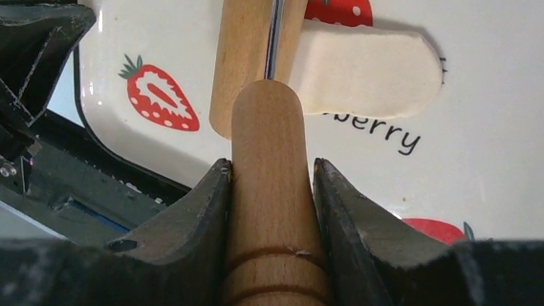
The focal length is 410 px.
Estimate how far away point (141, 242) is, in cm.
7.5
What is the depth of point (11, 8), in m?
0.209
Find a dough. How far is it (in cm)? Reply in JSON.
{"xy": [367, 70], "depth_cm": 22.7}
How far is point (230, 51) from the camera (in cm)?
20.4
